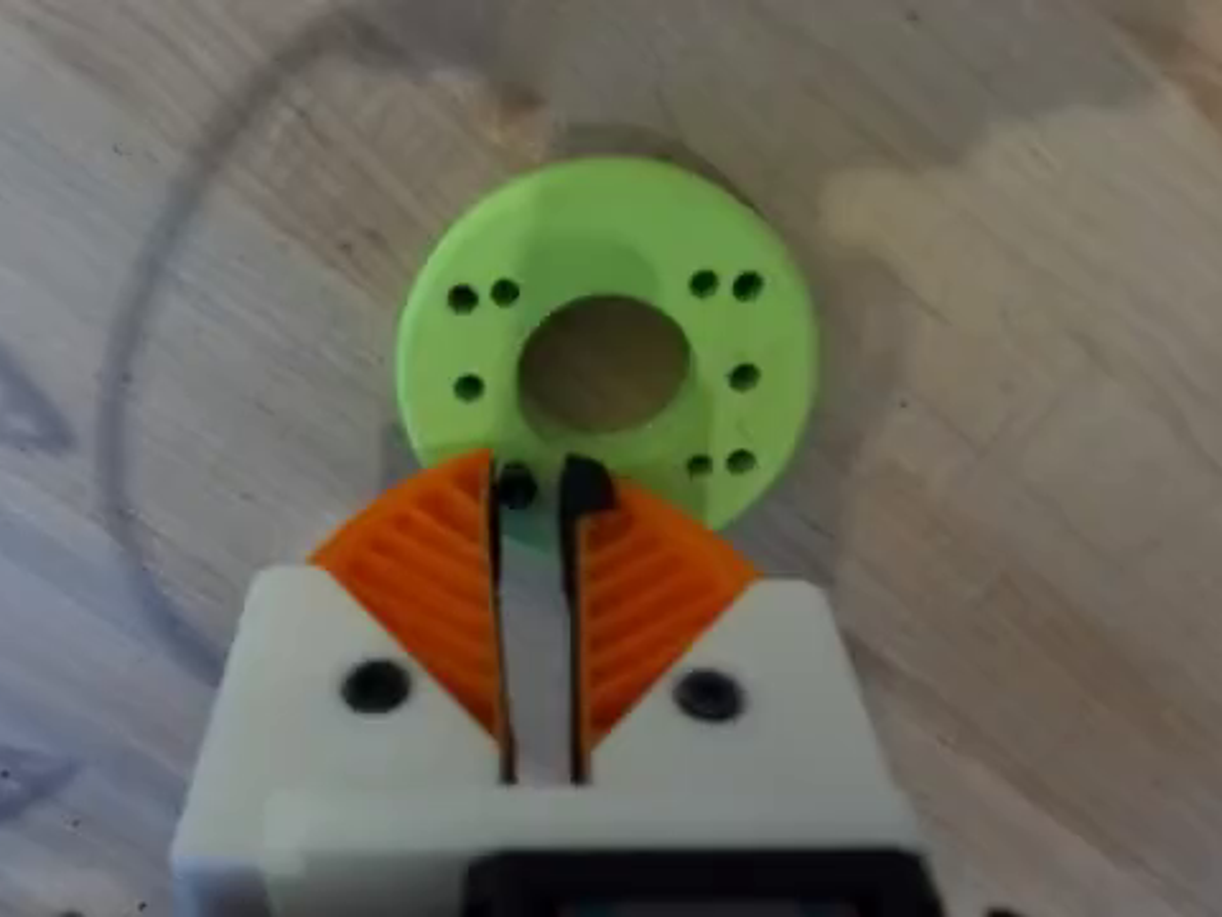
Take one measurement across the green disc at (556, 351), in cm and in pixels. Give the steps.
Real span ≈ 8.7 cm
Edges: (397, 368), (813, 326)
Span in the image = √((813 - 397)² + (368 - 326)²) = 418 px
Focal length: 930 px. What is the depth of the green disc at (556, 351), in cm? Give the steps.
Distance from the camera = focal length × real span / span in the image = 930 × 8.7 / 418 = 19.4 cm
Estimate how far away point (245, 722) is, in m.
0.132
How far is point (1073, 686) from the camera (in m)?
0.246
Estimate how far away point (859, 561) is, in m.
0.233
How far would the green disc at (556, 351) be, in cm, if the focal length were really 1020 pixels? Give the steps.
Distance from the camera = focal length × real span / span in the image = 1020 × 8.7 / 418 = 21.2 cm
